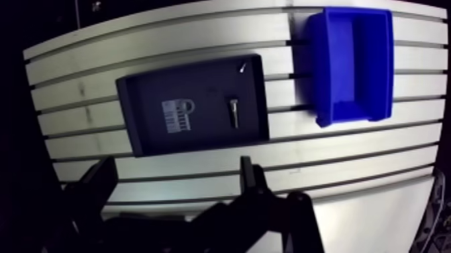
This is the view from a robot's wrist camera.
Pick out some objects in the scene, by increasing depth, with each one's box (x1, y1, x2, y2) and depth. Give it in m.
blue plastic bin: [308, 7, 394, 127], 0.347 m
black tray: [117, 55, 269, 156], 0.379 m

